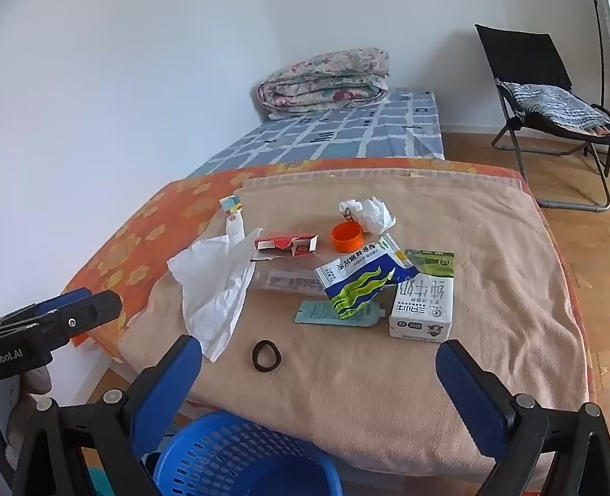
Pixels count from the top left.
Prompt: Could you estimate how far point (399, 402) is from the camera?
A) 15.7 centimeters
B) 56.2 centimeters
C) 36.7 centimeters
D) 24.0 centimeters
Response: D

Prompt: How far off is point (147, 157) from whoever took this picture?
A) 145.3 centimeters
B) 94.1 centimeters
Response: B

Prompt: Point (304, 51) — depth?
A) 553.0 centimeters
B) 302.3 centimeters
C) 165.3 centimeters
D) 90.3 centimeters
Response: C

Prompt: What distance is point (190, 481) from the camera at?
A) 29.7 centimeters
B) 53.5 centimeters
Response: A

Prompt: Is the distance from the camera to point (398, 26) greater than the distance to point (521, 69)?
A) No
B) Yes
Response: B

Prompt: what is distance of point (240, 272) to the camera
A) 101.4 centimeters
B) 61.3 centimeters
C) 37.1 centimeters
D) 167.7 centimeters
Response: C

